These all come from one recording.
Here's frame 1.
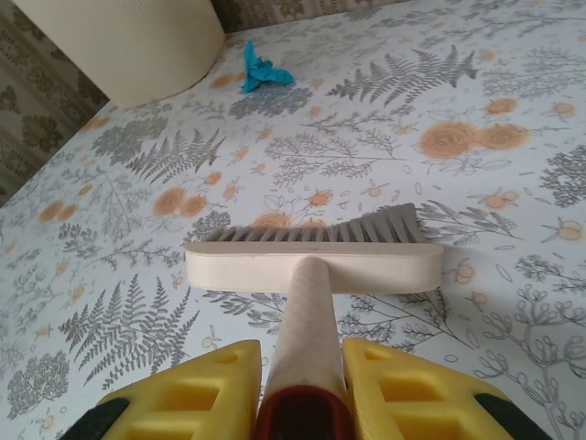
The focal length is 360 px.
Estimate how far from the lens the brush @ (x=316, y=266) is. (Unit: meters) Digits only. 0.182
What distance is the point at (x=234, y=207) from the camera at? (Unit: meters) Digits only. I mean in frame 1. 0.353
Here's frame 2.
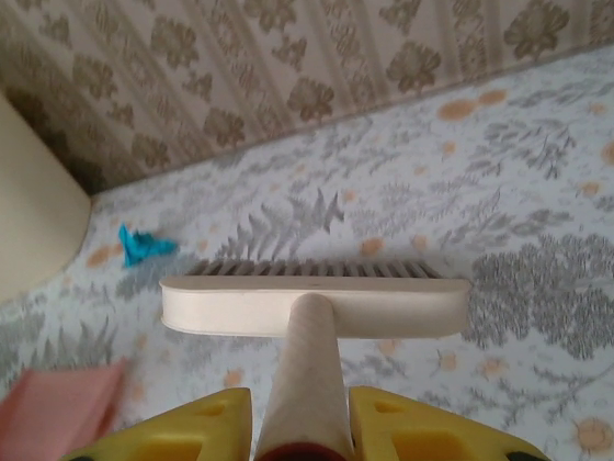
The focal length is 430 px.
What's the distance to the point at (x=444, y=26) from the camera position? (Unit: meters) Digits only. 0.520
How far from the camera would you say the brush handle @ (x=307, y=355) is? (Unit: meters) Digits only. 0.114
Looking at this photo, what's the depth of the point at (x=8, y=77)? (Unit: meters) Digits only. 0.618
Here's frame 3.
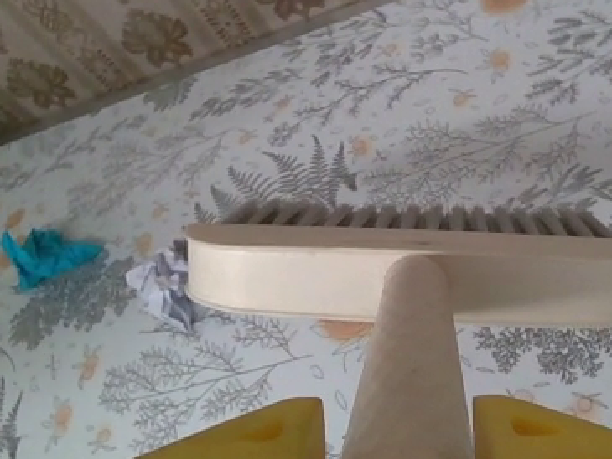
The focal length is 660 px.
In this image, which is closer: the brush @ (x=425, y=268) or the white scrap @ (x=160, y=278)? brush
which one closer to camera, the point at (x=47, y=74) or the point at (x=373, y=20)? point at (x=373, y=20)
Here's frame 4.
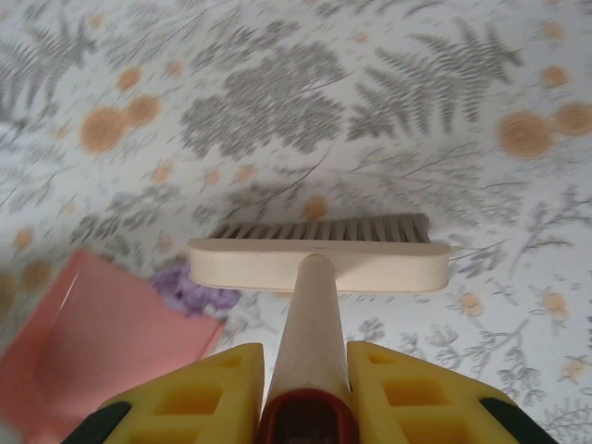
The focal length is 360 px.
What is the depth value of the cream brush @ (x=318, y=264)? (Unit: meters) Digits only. 0.183
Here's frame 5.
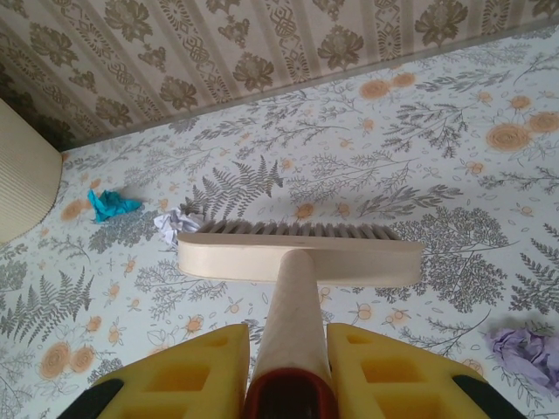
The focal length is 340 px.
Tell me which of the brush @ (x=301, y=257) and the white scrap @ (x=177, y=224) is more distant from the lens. white scrap
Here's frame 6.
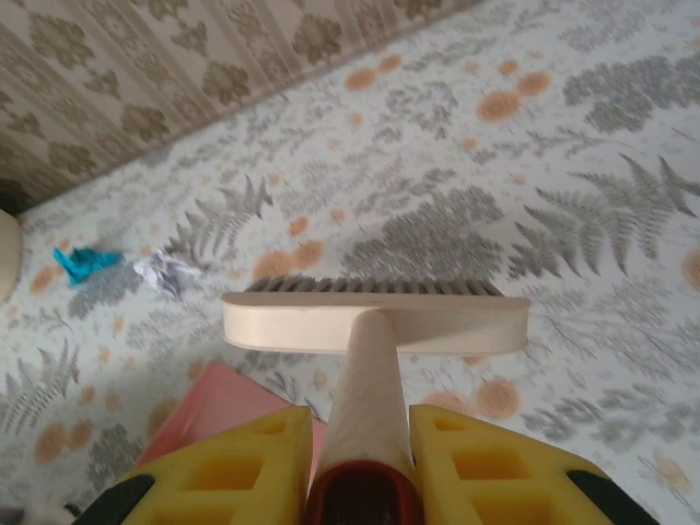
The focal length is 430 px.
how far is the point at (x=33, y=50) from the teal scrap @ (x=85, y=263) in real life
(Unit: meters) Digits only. 0.273
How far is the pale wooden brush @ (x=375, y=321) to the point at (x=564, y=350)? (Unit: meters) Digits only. 0.191
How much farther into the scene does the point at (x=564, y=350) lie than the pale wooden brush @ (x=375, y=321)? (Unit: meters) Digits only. 0.121
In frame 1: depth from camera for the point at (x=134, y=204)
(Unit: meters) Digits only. 0.422
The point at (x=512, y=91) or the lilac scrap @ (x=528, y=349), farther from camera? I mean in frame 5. point at (x=512, y=91)
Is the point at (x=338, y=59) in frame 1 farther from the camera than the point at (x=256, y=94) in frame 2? no
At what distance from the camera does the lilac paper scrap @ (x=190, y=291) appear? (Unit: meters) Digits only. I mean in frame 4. 0.291
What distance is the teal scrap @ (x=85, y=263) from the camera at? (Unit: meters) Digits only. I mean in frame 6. 0.494
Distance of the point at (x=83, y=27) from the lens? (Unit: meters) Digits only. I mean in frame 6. 0.505
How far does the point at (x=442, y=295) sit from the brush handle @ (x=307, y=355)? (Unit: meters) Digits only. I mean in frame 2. 0.104
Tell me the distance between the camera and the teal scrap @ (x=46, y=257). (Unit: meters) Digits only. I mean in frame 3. 0.502
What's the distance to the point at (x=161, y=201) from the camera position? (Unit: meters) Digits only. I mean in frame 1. 0.407
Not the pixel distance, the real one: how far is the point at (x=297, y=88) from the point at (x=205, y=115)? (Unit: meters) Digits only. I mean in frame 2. 0.148
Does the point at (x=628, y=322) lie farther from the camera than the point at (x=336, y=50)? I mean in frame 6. no
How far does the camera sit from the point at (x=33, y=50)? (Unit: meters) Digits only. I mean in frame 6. 0.518
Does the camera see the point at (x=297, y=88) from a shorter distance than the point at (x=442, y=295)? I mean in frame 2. no
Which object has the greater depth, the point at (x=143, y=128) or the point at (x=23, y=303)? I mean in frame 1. point at (x=143, y=128)
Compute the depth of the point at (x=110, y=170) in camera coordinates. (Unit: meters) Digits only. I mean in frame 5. 0.570
